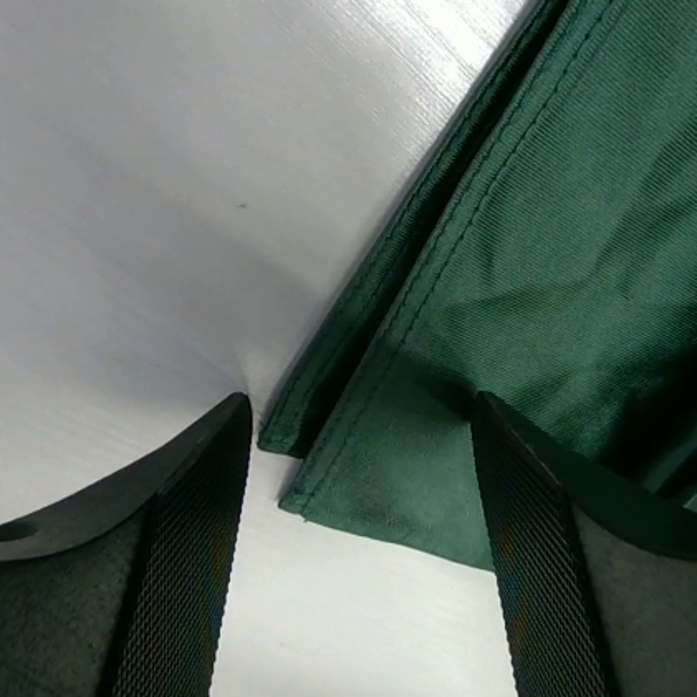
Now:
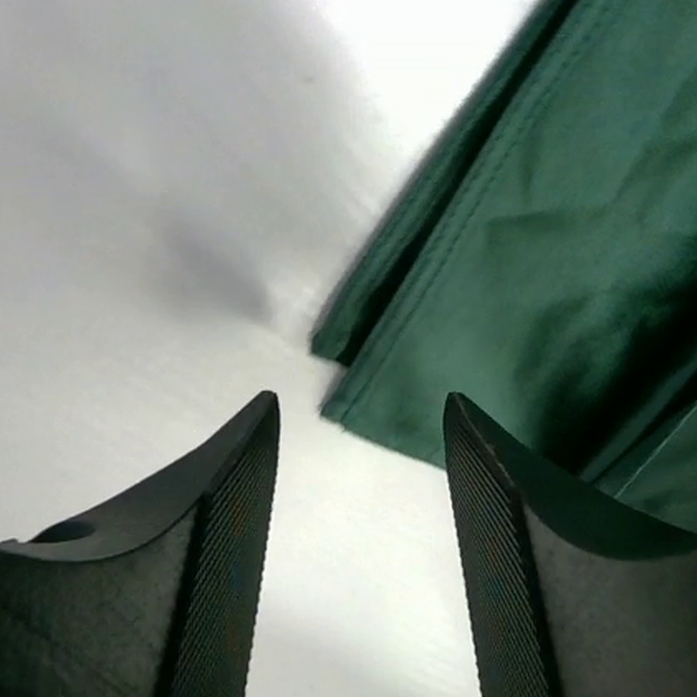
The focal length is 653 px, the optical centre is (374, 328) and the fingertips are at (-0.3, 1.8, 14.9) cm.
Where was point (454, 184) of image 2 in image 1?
[403, 270]
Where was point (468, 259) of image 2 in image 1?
[426, 346]
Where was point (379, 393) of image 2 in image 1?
[340, 483]
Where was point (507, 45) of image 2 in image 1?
[451, 120]
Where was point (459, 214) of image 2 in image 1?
[411, 303]
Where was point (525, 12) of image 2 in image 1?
[470, 82]
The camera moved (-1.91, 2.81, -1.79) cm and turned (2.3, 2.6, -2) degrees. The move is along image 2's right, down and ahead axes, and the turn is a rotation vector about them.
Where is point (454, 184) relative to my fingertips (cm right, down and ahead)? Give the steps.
Same point in image 1: (403, 270)
Lens distortion: small
With the camera's turn undone = (403, 270) rotated by (-2.3, -2.6, 2) degrees = (375, 297)
Parallax in y = 297 - 184 = 113 px
Pixels from centre = 297 - 328 = -31 px
Depth = (focal length × move down - pixels from centre × move ahead) / parallax = (653 × 2.81 - (-31) × (-1.79)) / 113 = (1834.93 - 55.49) / 113 = 1779.44 / 113 = 15.7 cm
Right of the camera = (x - centre x) × depth / focal length = (454 - 374) × 15.7 / 653 = 1.9 cm
Down from the camera = (y - centre y) × depth / focal length = (184 - 328) × 15.7 / 653 = -3.5 cm
From the fingertips = (right, down, depth) - fingertips = (1.9, -3.5, 15.7) - (-0.3, 1.8, 14.9) = (2.2, -5.3, 0.8) cm
Would closing now pinch that exact spot? no
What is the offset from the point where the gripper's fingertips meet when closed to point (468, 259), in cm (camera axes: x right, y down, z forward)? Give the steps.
Same point in image 1: (426, 346)
Lens distortion: small
With the camera's turn undone = (426, 346) rotated by (-2.3, -2.6, 2) degrees = (395, 373)
Parallax in y = 373 - 259 = 114 px
Pixels from centre = 373 - 328 = 45 px
Depth = (focal length × move down - pixels from centre × move ahead) / parallax = (653 × 2.81 - 45 × (-1.79)) / 114 = (1834.93 - (-80.55)) / 114 = 1915.48 / 114 = 16.8 cm
Right of the camera = (x - centre x) × depth / focal length = (468 - 374) × 16.8 / 653 = 2.4 cm
Down from the camera = (y - centre y) × depth / focal length = (259 - 328) × 16.8 / 653 = -1.8 cm
From the fingertips = (right, down, depth) - fingertips = (2.4, -1.8, 16.8) - (-0.3, 1.8, 14.9) = (2.7, -3.6, 1.9) cm
Would closing now pinch that exact spot? no
